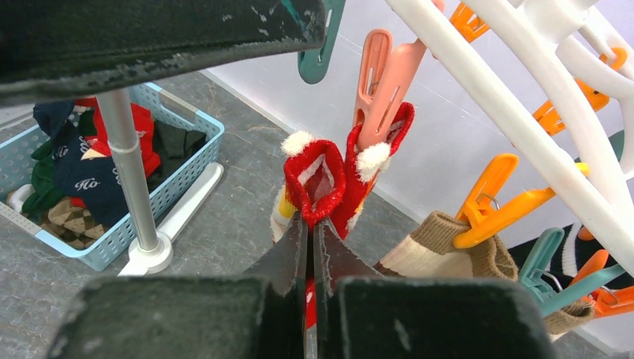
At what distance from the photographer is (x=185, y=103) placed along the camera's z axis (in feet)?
1.87

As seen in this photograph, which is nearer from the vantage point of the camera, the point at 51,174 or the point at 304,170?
the point at 304,170

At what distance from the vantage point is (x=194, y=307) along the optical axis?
32mm

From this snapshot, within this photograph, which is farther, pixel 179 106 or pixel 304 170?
pixel 179 106

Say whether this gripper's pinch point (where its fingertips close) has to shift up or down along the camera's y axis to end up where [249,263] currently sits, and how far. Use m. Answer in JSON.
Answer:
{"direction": "down", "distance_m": 0.116}

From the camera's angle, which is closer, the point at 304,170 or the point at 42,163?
the point at 304,170

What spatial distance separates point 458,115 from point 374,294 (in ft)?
1.79

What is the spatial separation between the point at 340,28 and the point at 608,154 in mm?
474

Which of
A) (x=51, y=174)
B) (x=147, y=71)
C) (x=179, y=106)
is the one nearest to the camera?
(x=147, y=71)

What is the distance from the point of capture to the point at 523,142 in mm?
128

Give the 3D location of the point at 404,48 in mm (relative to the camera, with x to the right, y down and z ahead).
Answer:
(38, -56, 138)

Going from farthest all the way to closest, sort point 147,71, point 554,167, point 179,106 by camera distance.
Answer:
1. point 179,106
2. point 554,167
3. point 147,71

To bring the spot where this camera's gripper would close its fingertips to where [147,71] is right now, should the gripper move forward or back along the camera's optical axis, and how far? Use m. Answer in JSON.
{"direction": "back", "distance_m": 0.087}

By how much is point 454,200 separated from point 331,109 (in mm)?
294

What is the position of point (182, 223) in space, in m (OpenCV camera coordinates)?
(-0.209, 0.067, 0.508)

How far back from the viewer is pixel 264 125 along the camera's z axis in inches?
27.72

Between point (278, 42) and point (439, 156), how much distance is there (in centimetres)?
54.5

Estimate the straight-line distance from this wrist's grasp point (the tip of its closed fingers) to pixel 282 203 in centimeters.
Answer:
1.7

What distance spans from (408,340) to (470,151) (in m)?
0.57

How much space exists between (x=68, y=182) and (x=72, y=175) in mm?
11

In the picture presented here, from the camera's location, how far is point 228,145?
64.5 cm

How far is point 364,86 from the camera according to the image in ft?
0.53

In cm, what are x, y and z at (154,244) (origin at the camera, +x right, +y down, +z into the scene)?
(-22.0, 8.7, 43.8)

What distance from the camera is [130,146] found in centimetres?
28.7

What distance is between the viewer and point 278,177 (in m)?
0.63

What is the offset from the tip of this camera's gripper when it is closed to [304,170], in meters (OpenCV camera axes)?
(-0.004, -0.021, 0.007)

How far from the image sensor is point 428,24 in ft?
0.40
